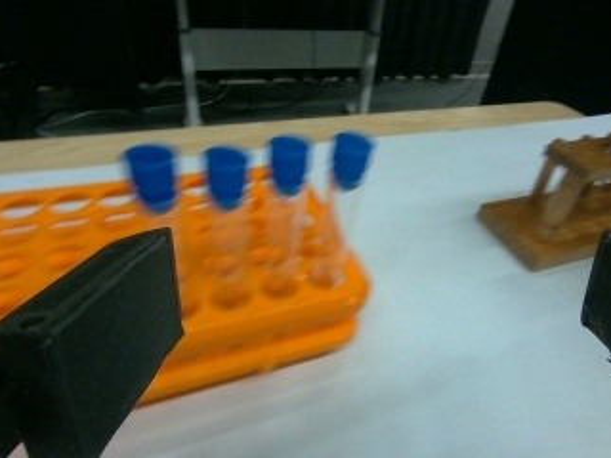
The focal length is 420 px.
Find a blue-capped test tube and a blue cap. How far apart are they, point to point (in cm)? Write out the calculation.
Blue-capped test tube: at (354, 144), depth ≈ 15.8 cm
Blue cap: at (149, 157), depth ≈ 13.1 cm
Difference across the image ≈ 6.6 cm
Depth difference = 15.8 − 13.1 = 2.7 cm
Distance = √(difference across the image² + depth difference²) = √(6.6² + 2.7²) = 7.1 cm
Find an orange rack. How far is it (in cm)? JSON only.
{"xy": [16, 237], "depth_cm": 19.9}
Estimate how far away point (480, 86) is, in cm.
254.5
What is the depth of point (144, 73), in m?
1.947
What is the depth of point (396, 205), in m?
0.343
